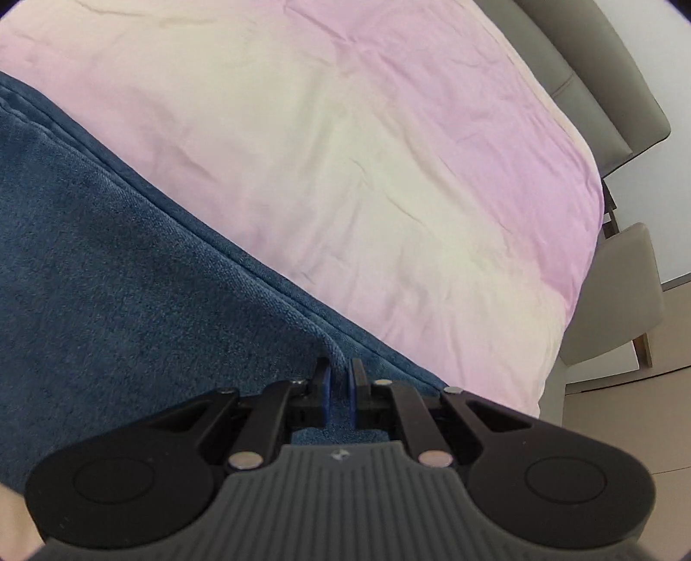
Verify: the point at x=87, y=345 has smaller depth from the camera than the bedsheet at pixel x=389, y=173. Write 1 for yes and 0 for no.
1

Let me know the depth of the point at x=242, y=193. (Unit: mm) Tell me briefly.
Close to 227 mm.

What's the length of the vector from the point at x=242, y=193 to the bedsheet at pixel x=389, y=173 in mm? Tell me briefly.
About 155 mm, straight-line.

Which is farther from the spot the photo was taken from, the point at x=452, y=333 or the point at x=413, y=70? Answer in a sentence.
The more distant is the point at x=413, y=70.

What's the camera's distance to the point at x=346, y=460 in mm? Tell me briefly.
Maybe 57 mm.

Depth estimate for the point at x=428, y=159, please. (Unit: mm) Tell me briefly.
342 mm or so.

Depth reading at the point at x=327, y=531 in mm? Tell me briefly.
Looks like 40 mm.

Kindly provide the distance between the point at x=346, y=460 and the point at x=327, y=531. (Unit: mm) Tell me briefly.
Around 18 mm, point to point.

